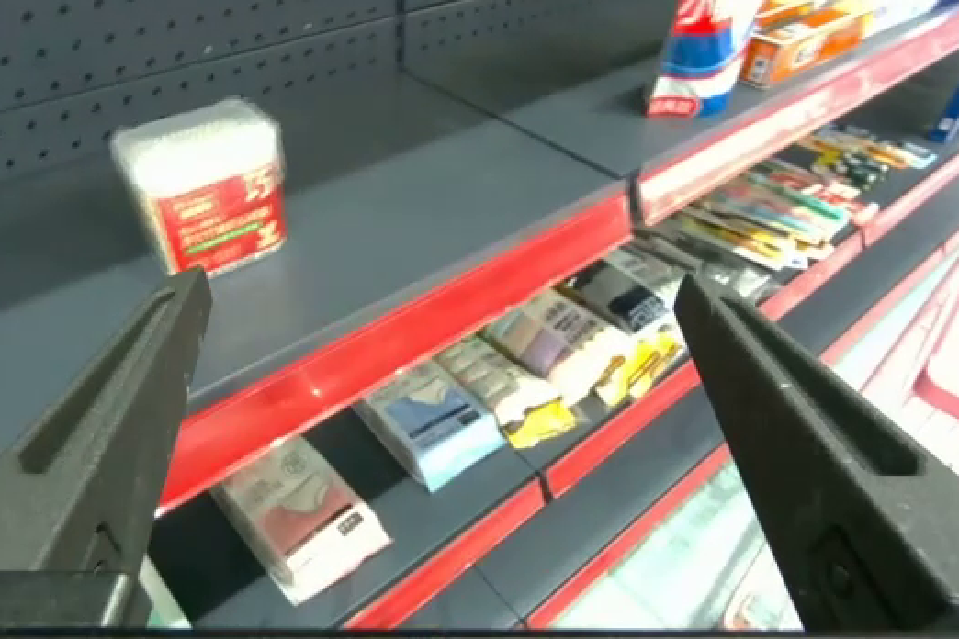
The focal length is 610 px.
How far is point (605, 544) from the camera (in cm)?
112.2
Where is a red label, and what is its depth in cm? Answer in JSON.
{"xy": [221, 223], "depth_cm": 38.3}
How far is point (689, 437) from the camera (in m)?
1.263
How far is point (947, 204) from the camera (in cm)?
175.9
